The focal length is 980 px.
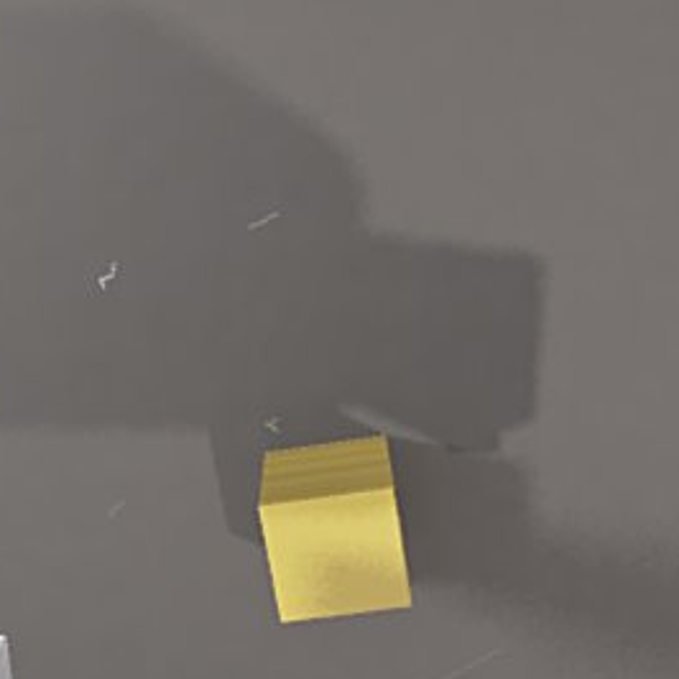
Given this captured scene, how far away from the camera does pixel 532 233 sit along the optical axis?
175 millimetres

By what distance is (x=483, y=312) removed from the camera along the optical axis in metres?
0.179

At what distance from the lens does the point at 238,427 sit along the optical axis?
0.606 ft

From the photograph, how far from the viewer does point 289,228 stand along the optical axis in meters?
0.174

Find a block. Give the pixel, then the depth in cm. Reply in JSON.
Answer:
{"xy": [333, 529], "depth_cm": 16.6}

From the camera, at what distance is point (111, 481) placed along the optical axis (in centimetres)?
18.8
